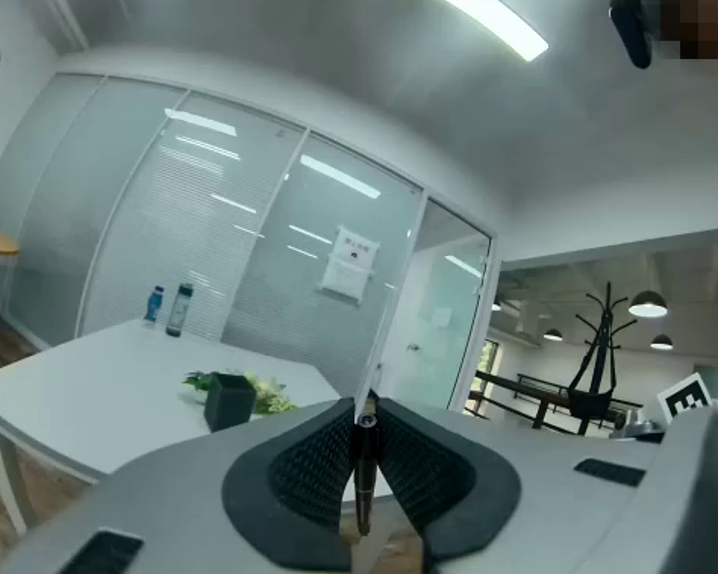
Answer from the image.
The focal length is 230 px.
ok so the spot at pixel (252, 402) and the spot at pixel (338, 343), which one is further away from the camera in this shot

the spot at pixel (338, 343)

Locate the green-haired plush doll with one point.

not in the image

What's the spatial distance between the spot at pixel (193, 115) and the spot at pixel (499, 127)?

roughly 2.91 m

